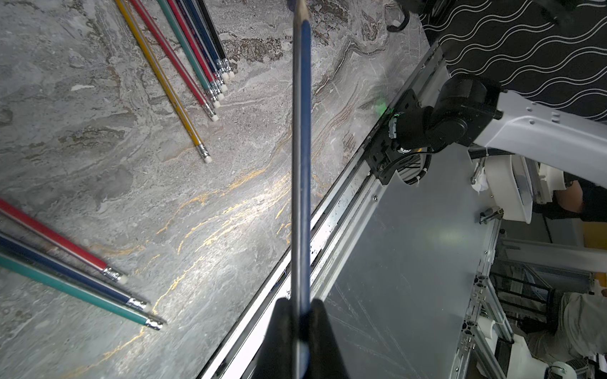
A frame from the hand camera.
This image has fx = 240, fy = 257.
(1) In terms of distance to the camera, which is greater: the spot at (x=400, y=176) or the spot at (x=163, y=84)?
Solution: spot at (x=400, y=176)
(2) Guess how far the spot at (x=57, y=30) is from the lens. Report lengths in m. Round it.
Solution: 0.18
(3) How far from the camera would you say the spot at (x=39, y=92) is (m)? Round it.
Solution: 0.17
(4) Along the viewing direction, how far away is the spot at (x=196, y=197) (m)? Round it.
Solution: 0.24
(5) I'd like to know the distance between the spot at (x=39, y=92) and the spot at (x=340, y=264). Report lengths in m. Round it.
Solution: 0.35
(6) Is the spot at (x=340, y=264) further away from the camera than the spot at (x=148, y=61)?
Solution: Yep.
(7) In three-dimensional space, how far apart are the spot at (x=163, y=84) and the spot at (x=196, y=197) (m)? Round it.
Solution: 0.10
